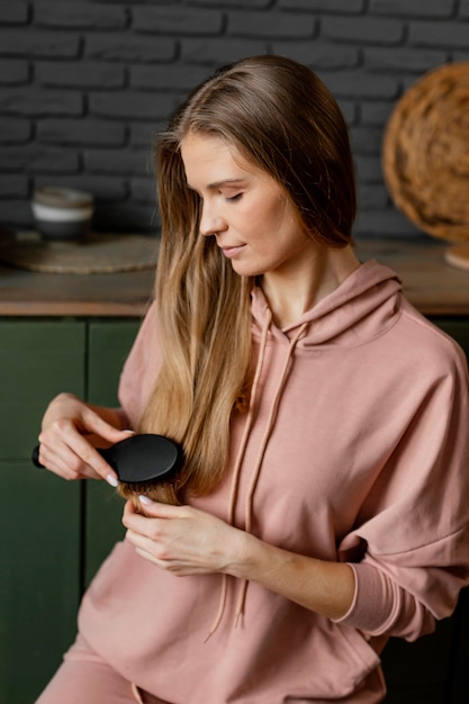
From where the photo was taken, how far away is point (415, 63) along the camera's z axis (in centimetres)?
230

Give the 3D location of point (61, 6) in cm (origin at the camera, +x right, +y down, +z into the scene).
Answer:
(-36, -71, 212)

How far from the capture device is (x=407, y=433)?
1.35 meters

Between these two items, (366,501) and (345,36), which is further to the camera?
(345,36)

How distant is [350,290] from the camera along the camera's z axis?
1367 mm

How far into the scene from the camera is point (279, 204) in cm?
123

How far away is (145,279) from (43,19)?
623 millimetres

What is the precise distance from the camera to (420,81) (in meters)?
2.24

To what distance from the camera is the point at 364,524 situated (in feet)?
4.50

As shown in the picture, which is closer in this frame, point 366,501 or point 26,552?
point 366,501

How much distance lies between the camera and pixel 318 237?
4.22 feet

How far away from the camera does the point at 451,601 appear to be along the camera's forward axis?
4.56 feet

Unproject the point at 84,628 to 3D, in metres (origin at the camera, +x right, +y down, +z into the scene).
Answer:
(-0.22, 0.41, 1.52)

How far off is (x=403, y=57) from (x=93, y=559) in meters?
1.28

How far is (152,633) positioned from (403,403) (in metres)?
0.48

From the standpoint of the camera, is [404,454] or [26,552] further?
[26,552]

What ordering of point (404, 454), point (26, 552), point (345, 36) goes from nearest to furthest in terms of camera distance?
point (404, 454), point (26, 552), point (345, 36)

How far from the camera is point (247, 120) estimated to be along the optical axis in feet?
3.91

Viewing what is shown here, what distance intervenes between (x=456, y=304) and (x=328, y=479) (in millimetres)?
643

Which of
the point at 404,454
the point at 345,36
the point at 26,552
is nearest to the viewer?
the point at 404,454

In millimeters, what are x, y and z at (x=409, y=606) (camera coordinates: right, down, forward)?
(229, 333, 1346)

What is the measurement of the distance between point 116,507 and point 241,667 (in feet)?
1.84

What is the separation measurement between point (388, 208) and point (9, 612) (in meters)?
1.23
